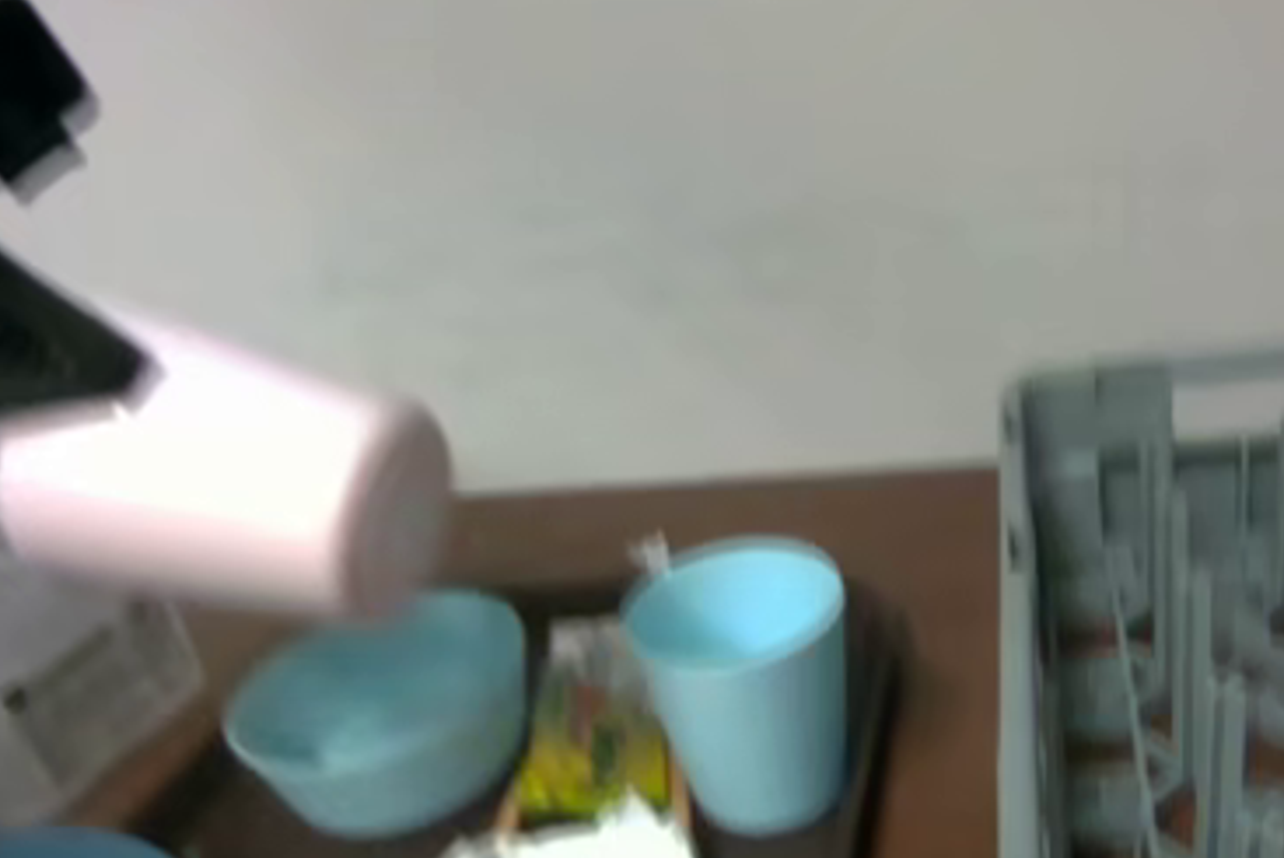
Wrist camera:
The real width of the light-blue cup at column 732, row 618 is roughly 6.7 centimetres.
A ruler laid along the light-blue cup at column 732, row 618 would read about 10.5 centimetres.
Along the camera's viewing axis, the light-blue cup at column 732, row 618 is 42.6 centimetres out.
